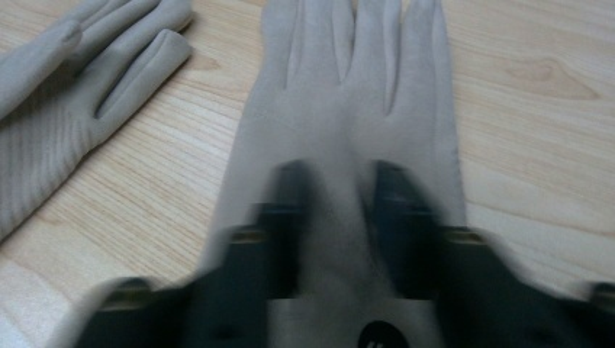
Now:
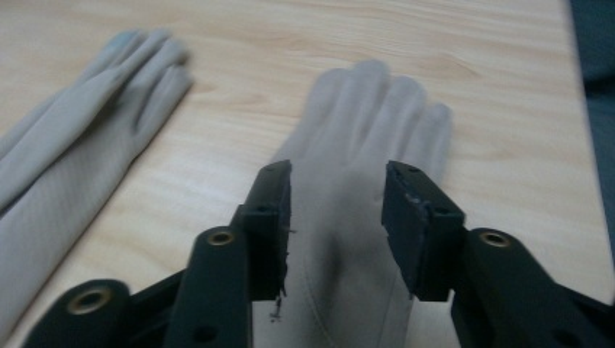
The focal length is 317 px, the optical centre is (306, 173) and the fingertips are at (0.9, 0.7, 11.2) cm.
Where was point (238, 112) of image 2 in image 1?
[242, 103]
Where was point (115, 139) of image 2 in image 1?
[69, 120]
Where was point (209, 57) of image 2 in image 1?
[222, 24]
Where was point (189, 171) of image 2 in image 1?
[158, 180]
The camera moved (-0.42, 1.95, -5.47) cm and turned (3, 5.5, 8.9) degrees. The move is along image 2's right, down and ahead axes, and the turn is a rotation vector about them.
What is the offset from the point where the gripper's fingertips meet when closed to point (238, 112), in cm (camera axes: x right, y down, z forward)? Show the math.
Same point in image 1: (242, 103)
Lens distortion: small
Without the rotation = (242, 103) rotated by (-3, -5.5, -8.9) degrees = (201, 132)
Parallax in x = 201 − 238 = -37 px
Pixels from centre = 201 − 306 = -105 px
Depth = (focal length × move right − pixels from centre × move ahead) / parallax = (317 × (-0.42) − (-105) × (-5.47)) / (-37) = (-133.14 − 574.35) / (-37) = -707.49 / (-37) = 19.1 cm
Right of the camera = (x − centre x) × depth / focal length = (238 − 306) × 19.1 / 317 = -4.1 cm
Down from the camera = (y − centre y) × depth / focal length = (112 − 173) × 19.1 / 317 = -3.7 cm
From the fingertips = (right, down, depth) − fingertips = (-4.1, -3.7, 19.1) − (0.9, 0.7, 11.2) = (-5.0, -4.4, 7.9) cm
Would the fingertips close on that exact spot? no
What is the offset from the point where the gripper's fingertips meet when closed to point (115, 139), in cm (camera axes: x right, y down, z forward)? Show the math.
Same point in image 1: (69, 120)
Lens distortion: small
Without the rotation = (69, 120) rotated by (-3, -5.5, -8.9) degrees = (14, 176)
Parallax in x = 14 − 115 = -101 px
Pixels from centre = 14 − 306 = -292 px
Depth = (focal length × move right − pixels from centre × move ahead) / parallax = (317 × (-0.42) − (-292) × (-5.47)) / (-101) = (-133.14 − 1597.24) / (-101) = -1730.38 / (-101) = 17.1 cm
Right of the camera ≈ -10.5 cm
Down from the camera ≈ -1.8 cm
From the fingertips = (right, down, depth) − fingertips = (-10.5, -1.8, 17.1) − (0.9, 0.7, 11.2) = (-11.4, -2.5, 5.9) cm
Would the fingertips close on that exact spot? no
